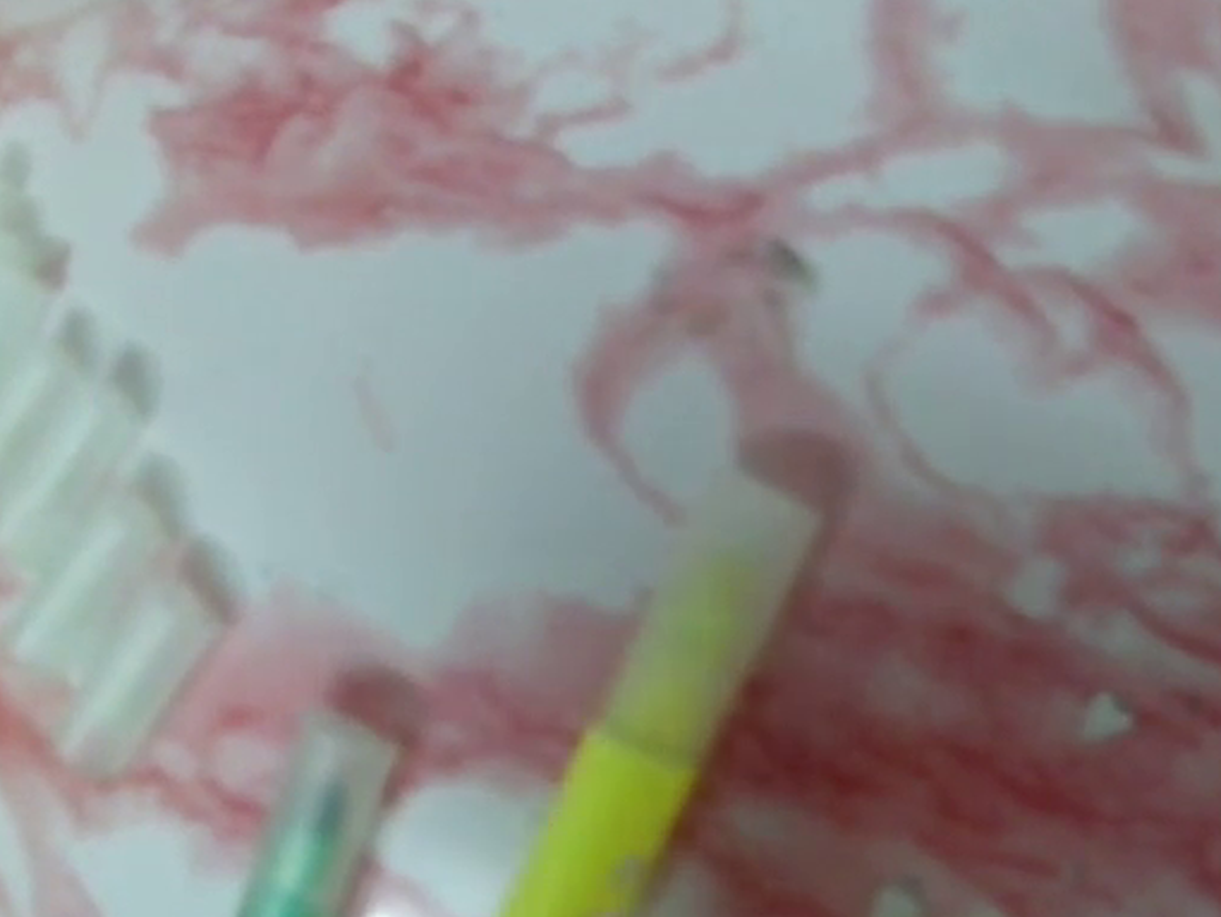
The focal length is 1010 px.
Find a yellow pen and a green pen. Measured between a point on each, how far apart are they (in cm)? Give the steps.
Yellow pen: at (599, 851), depth: about 12.1 cm
Green pen: at (302, 863), depth: about 13.5 cm
Gap across the image: about 4.4 cm
Depth gap = 13.5 - 12.1 = 1.4 cm
Distance = sqrt(gap across the image^2 + depth gap^2) = sqrt(4.4^2 + 1.4^2) = 4.6 cm
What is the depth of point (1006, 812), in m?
0.119
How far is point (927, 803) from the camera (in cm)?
12.2
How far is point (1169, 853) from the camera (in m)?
0.112
